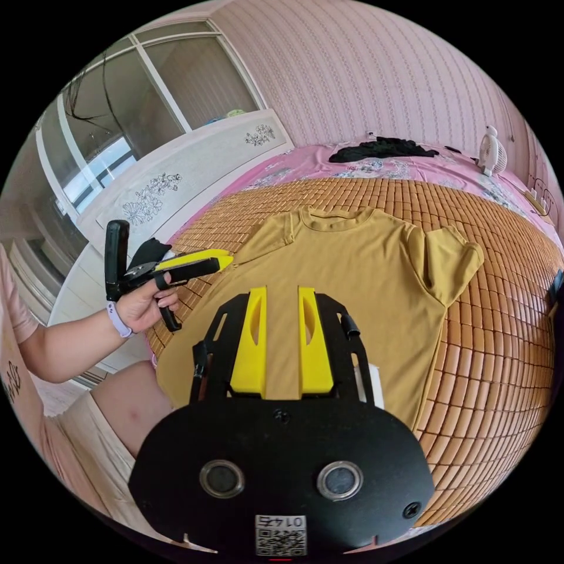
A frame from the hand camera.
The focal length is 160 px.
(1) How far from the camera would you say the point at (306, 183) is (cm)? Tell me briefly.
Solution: The point at (306, 183) is at a depth of 66 cm.
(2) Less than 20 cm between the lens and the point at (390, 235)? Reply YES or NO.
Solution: NO
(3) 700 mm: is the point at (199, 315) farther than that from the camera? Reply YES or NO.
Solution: NO
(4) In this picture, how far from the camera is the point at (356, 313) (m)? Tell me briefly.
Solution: The point at (356, 313) sits 0.25 m from the camera.
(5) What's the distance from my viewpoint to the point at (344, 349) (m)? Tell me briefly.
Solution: Relative to the camera, the point at (344, 349) sits at a depth of 0.07 m.
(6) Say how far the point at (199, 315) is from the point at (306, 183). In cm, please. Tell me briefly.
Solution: The point at (306, 183) lies at a distance from the point at (199, 315) of about 70 cm.
